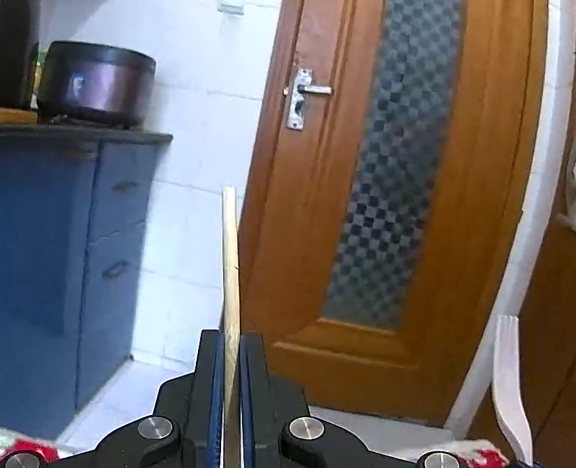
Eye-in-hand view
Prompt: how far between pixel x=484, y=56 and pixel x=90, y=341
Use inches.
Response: about 55.9 inches

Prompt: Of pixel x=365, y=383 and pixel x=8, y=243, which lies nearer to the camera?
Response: pixel x=8, y=243

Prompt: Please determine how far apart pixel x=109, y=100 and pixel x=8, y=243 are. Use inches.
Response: about 19.8 inches

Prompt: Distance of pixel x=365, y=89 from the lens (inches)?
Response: about 47.1 inches

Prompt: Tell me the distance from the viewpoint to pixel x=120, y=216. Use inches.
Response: about 42.4 inches

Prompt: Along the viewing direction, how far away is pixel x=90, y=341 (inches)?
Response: about 40.7 inches

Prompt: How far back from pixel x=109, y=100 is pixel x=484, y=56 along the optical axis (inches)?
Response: about 7.8 inches

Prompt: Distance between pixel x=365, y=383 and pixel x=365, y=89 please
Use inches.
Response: about 36.6 inches

